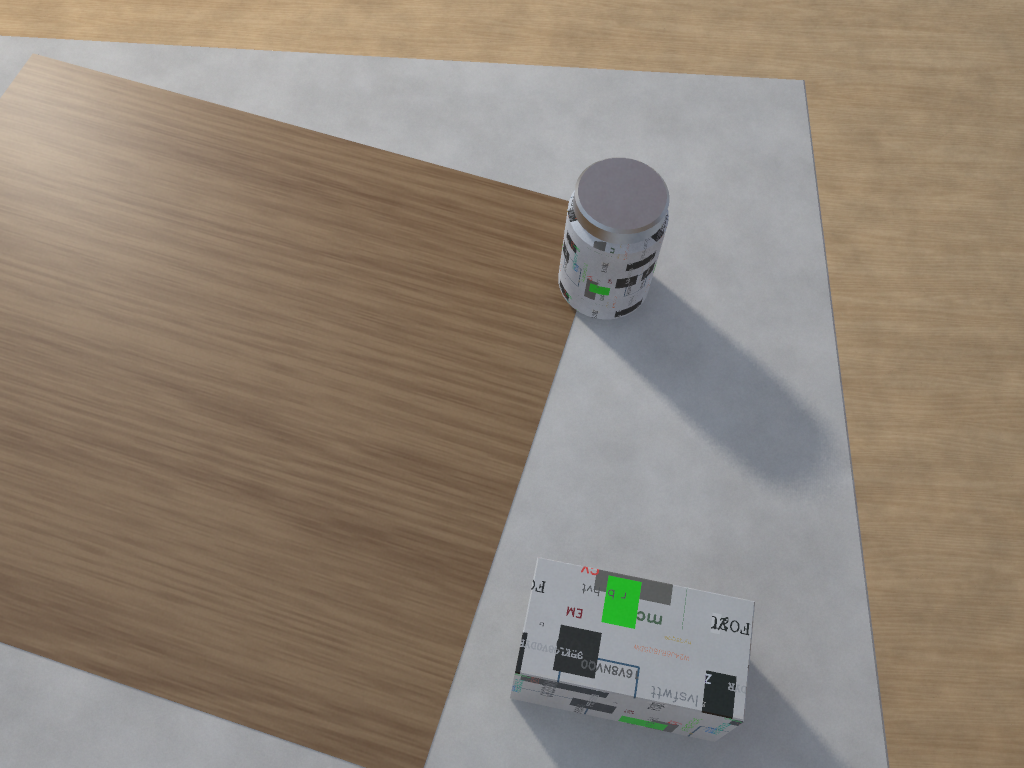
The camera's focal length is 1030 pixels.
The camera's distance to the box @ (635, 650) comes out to 55.0 cm.
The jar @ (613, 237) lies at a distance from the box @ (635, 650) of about 25.0 cm.
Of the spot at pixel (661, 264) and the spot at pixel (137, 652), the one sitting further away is the spot at pixel (661, 264).
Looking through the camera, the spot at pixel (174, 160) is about 77.9 cm away.
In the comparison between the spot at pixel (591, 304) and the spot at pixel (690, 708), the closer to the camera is the spot at pixel (690, 708).
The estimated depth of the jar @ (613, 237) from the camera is 64.0 cm.
